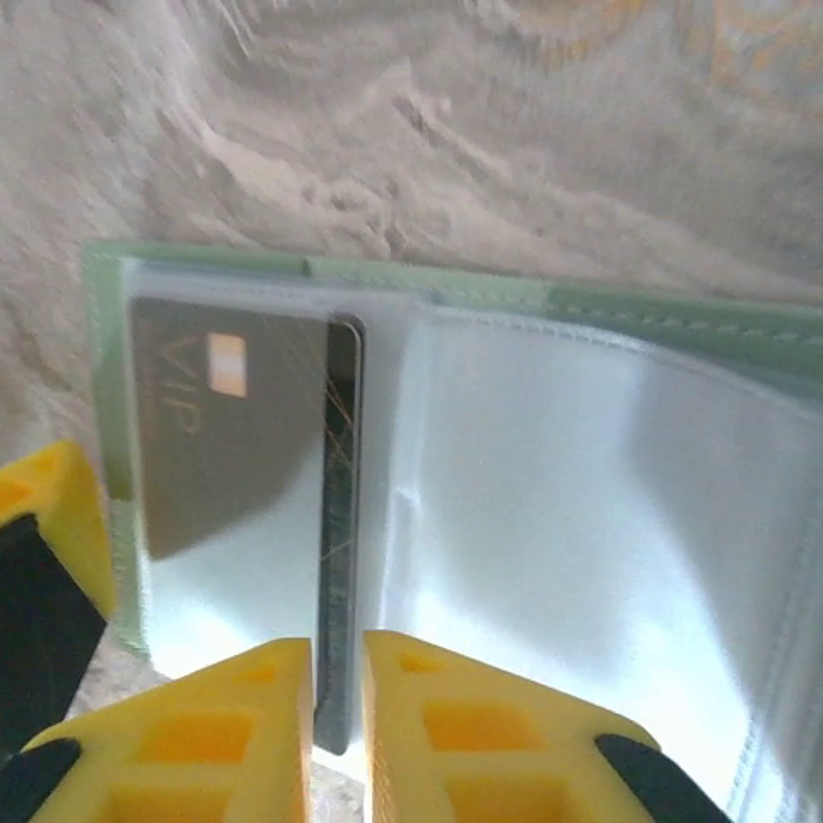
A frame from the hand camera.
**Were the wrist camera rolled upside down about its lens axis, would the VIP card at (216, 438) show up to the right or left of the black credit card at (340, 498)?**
right

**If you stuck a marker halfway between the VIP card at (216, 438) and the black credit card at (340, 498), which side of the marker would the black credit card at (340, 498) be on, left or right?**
right

